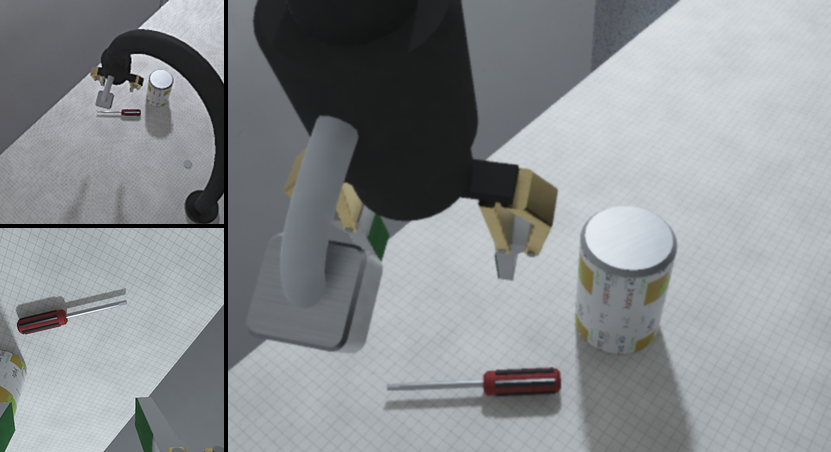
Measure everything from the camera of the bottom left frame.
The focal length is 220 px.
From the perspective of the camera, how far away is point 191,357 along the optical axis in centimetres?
81.2

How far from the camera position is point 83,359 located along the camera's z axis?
12.77 inches

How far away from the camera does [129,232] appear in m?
0.247

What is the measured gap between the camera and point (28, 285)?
25.8cm

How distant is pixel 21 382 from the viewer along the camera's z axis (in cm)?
28.5

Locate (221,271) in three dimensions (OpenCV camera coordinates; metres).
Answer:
(0.133, -0.084, 0.288)

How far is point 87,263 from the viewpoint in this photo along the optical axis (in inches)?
10.10

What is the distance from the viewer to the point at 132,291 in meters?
0.282

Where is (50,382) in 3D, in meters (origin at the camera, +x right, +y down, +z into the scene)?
(-0.097, 0.066, 0.337)

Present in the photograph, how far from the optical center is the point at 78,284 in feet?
0.875

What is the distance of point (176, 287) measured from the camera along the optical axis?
0.289 metres

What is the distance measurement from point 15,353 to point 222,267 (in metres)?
0.291

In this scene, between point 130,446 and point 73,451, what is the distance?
56.1 cm

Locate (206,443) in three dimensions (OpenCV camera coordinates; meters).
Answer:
(0.259, 0.285, 0.639)
